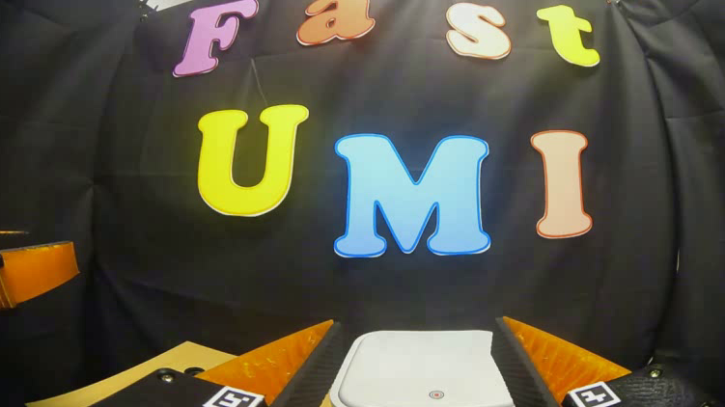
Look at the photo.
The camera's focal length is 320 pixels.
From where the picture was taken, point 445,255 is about 65 cm away.
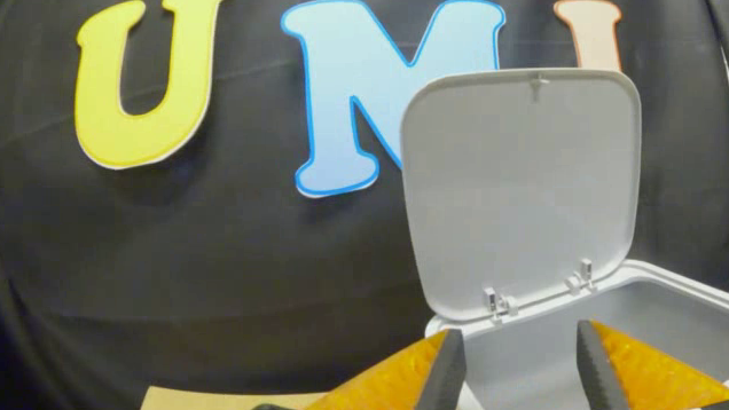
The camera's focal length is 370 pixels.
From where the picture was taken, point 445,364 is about 13 cm away.
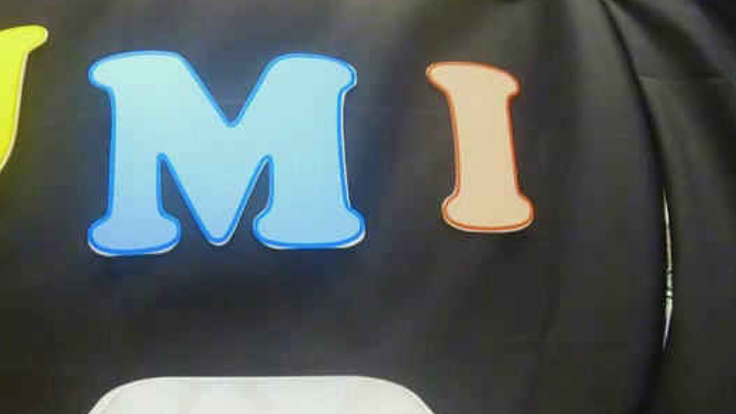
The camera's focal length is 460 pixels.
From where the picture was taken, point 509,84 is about 69 cm away.
